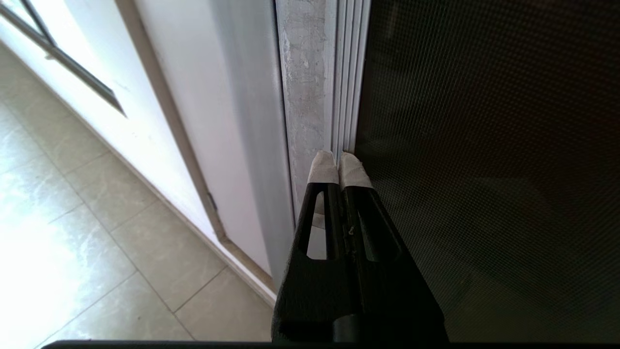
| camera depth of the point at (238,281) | 1.37 m |
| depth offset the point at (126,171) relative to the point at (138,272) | 0.33 m |
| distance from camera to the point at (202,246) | 1.47 m |
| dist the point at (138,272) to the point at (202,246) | 0.30 m |
